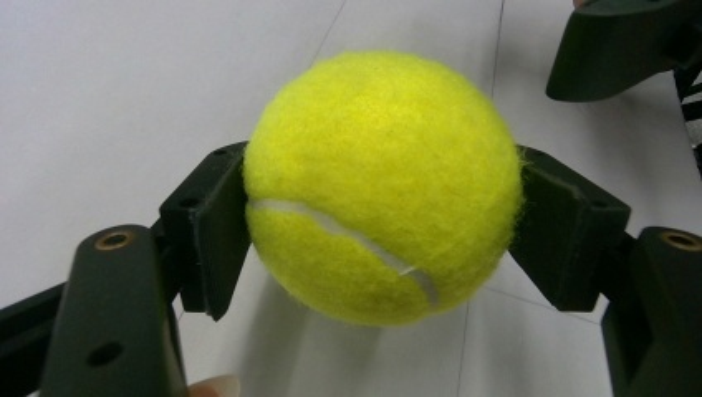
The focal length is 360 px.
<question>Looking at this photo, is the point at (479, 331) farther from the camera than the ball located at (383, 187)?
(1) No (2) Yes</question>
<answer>2</answer>
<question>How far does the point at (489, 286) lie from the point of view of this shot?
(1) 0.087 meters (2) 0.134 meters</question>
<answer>2</answer>
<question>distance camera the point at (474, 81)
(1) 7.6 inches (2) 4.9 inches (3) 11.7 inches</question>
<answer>1</answer>
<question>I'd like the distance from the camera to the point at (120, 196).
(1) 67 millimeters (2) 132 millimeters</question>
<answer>2</answer>
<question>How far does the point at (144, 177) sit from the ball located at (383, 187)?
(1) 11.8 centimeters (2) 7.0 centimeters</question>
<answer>1</answer>
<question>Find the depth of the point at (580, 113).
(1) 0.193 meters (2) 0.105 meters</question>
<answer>1</answer>
